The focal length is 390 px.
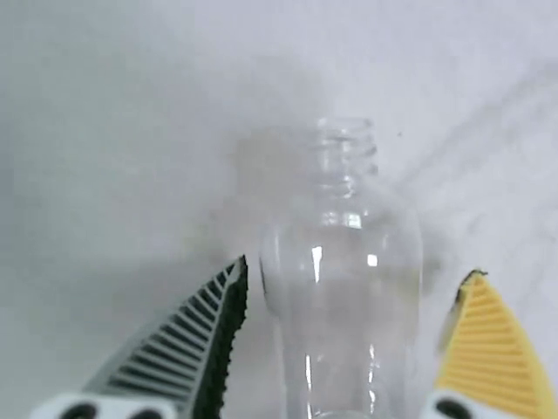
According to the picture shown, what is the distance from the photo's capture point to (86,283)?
137 mm

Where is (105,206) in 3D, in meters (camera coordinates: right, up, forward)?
(-0.057, 0.001, 0.127)

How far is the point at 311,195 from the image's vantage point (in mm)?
119

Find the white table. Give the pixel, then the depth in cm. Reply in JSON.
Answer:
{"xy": [105, 132], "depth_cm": 12.0}

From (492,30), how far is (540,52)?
15 millimetres

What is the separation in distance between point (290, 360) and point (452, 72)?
102 mm

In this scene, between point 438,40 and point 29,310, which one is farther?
point 29,310

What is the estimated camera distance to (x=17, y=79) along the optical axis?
0.116 metres

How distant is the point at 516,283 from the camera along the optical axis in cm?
12.8

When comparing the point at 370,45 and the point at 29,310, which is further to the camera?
the point at 29,310

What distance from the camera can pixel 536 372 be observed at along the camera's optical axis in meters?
0.081

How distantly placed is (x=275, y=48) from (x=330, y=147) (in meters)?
0.032

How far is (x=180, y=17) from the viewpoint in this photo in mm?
109

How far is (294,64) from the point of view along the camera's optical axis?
0.364 feet

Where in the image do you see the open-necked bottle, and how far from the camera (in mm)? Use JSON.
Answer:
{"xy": [349, 209], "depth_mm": 116}

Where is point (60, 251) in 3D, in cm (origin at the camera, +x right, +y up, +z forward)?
(-7.4, -1.4, 13.3)

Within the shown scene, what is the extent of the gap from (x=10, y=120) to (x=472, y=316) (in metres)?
0.142

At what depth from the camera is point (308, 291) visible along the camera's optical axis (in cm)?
12.3
